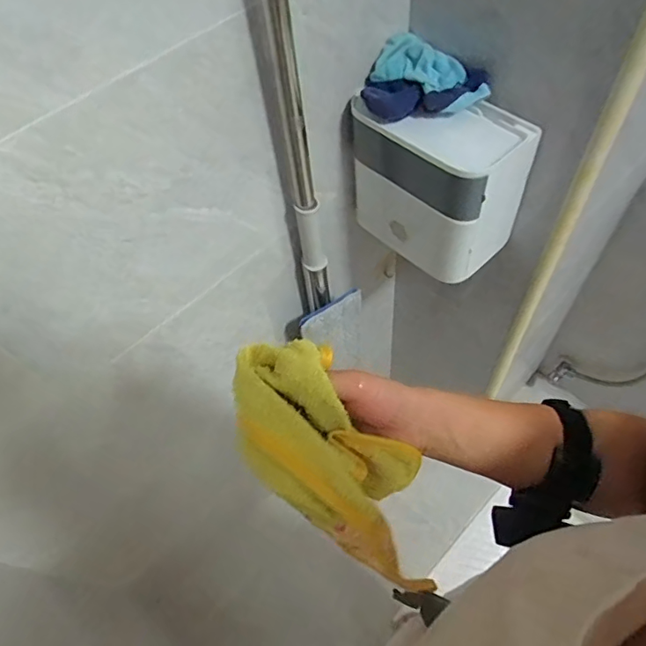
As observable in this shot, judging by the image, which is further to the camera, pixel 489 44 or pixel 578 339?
pixel 578 339

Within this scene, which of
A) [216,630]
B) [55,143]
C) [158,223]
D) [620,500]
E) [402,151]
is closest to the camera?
[620,500]

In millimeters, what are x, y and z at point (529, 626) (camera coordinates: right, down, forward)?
(106, 156, 267)

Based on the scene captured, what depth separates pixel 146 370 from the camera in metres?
0.71

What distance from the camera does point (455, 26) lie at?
0.63m

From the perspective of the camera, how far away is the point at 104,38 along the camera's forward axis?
417mm

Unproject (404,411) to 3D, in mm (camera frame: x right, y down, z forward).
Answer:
(58, 63, 370)

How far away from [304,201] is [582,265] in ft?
2.13

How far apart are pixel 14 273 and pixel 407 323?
0.81 metres

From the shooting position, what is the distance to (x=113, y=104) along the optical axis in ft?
1.50

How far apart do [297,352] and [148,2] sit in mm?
319

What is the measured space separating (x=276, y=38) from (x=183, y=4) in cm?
9.4

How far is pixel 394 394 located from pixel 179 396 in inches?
20.20

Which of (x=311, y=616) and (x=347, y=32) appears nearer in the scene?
(x=347, y=32)

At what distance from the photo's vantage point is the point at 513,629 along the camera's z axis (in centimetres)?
27.5

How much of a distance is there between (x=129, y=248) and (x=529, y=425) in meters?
0.43

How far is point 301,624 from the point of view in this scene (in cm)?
121.7

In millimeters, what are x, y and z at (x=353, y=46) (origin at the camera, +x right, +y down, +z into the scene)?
(36, -326, 611)

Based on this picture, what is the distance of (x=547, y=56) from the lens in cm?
57.8

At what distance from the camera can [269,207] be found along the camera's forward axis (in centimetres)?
69.2

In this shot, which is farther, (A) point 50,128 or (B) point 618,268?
(B) point 618,268

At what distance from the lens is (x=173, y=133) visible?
0.52 meters

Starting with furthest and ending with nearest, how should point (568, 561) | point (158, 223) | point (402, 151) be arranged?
1. point (402, 151)
2. point (158, 223)
3. point (568, 561)
